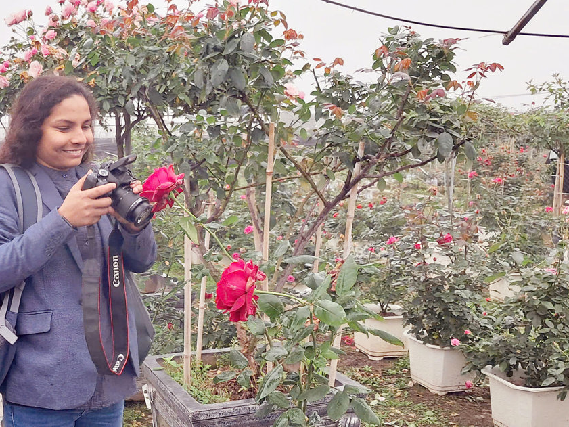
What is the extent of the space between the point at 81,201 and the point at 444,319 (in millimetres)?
2198

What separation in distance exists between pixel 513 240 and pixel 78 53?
129 inches

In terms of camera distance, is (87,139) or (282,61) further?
(282,61)

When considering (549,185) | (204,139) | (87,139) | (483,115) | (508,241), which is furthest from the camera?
(549,185)

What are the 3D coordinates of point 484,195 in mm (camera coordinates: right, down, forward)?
(1776, -156, 5474)

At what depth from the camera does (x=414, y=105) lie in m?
1.90

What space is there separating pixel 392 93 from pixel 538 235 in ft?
11.4

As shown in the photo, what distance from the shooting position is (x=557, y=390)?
2.49 m

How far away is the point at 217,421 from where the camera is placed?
5.90 ft

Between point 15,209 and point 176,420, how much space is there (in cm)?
95

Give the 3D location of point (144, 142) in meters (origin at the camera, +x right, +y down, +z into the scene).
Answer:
(-1.26, -0.64, 5.52)

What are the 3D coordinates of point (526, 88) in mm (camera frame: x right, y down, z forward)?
(2691, -1387, 6883)

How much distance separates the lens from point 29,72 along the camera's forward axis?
2350mm

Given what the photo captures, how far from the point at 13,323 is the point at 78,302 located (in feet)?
0.44

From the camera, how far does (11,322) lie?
1.24 metres

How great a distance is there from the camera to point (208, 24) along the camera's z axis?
188 cm

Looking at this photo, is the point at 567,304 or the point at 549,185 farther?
the point at 549,185

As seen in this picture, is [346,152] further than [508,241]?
No

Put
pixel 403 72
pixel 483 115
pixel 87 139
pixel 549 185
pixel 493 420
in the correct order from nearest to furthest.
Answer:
pixel 87 139 → pixel 403 72 → pixel 493 420 → pixel 483 115 → pixel 549 185

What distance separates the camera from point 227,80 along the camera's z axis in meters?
1.84

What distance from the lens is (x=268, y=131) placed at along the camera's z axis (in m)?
2.10

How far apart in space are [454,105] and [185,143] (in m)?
0.90

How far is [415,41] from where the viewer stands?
77.0 inches
